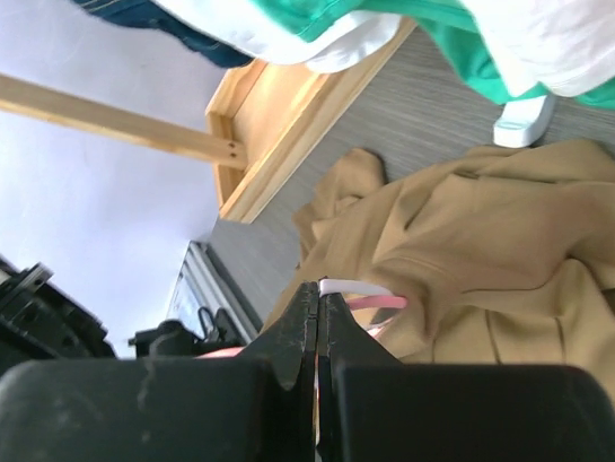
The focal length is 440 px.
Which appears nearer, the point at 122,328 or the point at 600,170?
the point at 600,170

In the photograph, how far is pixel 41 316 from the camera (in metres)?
0.296

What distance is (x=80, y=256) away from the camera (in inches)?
31.67

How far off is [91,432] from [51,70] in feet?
2.504

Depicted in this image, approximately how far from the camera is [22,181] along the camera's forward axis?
70.6 centimetres

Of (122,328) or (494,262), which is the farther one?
(122,328)

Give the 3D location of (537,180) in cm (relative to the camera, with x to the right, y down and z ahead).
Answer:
(16.9, -3.7, 31.5)

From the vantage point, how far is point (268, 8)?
8.87 inches

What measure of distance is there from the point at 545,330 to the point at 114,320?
2.771 feet

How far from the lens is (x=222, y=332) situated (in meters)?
0.702

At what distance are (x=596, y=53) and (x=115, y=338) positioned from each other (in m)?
0.927

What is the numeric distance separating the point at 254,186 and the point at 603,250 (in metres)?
0.458

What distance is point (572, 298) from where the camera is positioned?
23.0 centimetres

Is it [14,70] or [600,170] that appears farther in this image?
[14,70]

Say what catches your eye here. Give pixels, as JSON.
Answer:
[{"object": "thin white strip", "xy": [360, 288]}]

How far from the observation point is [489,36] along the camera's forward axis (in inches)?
9.61

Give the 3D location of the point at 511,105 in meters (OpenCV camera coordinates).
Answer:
(0.158, -0.097, 0.335)

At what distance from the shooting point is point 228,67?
0.451 meters
